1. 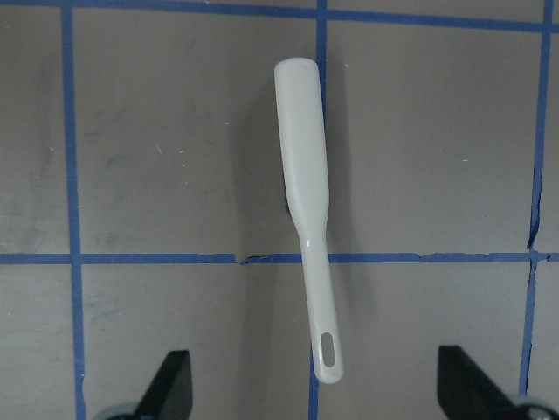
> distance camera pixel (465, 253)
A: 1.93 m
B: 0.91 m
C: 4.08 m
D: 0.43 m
D
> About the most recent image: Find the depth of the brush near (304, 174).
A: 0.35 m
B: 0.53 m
A
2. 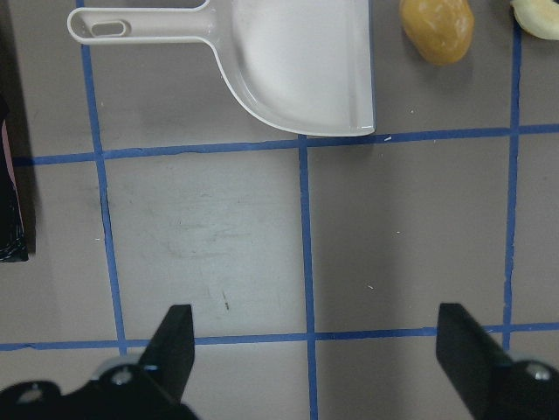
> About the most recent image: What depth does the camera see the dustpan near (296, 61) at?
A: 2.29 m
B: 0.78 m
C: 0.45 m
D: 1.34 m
C
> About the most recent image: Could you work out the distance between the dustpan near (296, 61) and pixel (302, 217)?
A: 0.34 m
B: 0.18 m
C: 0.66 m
B
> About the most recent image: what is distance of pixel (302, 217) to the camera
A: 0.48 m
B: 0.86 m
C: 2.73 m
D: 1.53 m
A
